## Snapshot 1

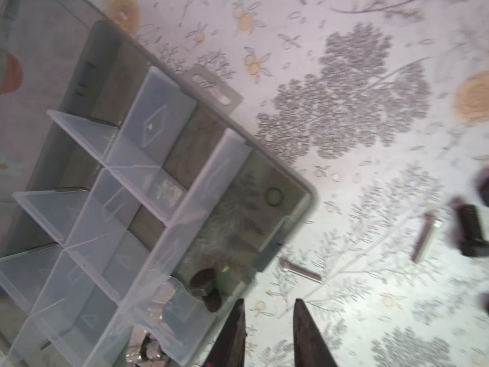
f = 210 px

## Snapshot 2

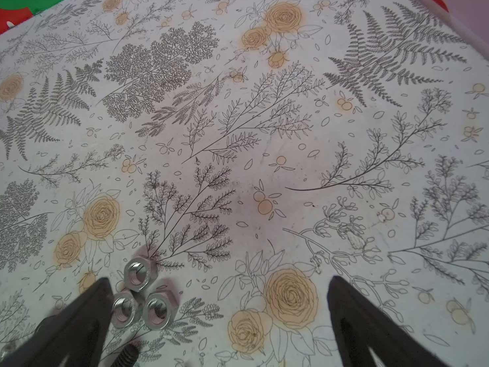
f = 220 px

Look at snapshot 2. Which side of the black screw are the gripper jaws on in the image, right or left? Right.
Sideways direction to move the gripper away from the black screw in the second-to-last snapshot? Left.
